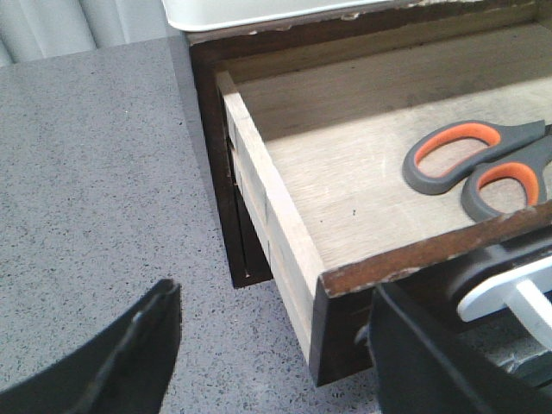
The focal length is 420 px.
Along the camera's viewing axis, the spot at x=108, y=360 is 73 mm out.
Going straight from the spot at x=224, y=137 to the spot at x=48, y=96 covers 434 mm.
The camera is separated from the spot at x=112, y=160 by 470 mm.
Going straight from the spot at x=108, y=360 to the spot at x=113, y=75 covers 597 mm.
